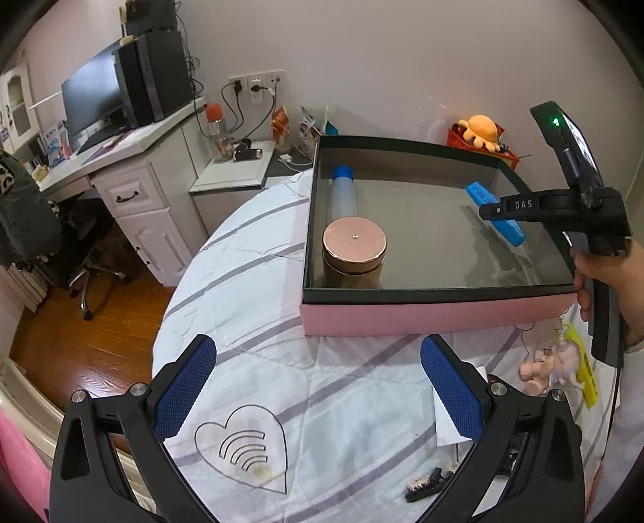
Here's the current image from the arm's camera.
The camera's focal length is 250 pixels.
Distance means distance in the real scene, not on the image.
**Question:** Distance between point x=226, y=469 and point x=228, y=149 please
**Answer:** 1072 mm

**Question:** Figure out whether point x=226, y=469 or point x=448, y=111 is nearer the camera.
**Answer:** point x=226, y=469

**Question:** Give me the range from the camera to point x=262, y=182.
**Answer:** 847 mm

